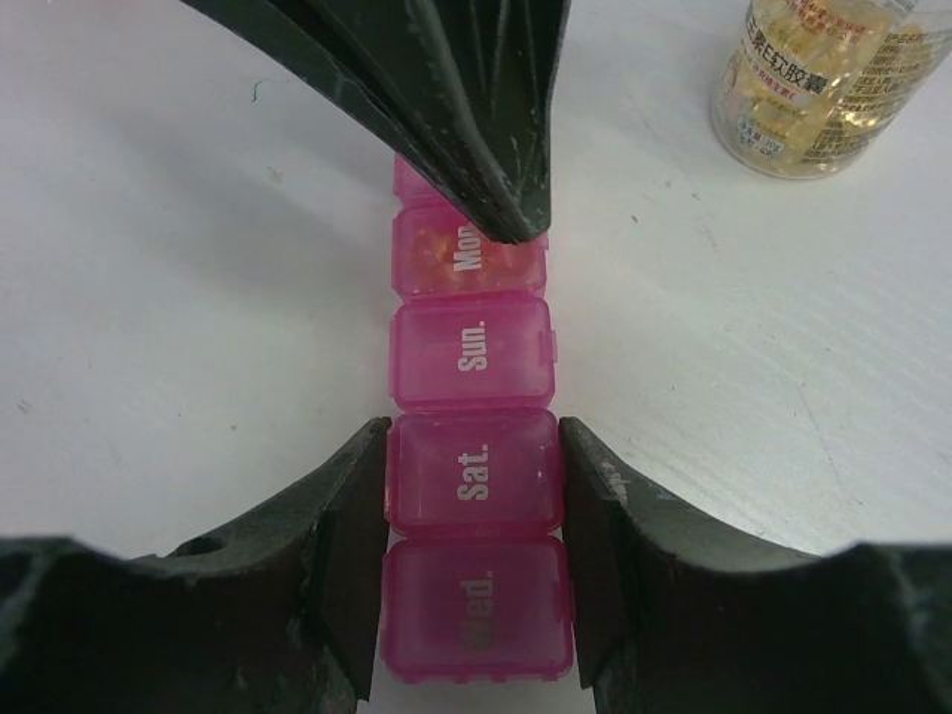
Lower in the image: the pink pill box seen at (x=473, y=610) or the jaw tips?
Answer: the pink pill box seen at (x=473, y=610)
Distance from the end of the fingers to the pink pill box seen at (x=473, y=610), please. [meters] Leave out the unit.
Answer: 0.044
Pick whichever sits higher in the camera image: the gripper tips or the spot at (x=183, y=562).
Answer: the gripper tips
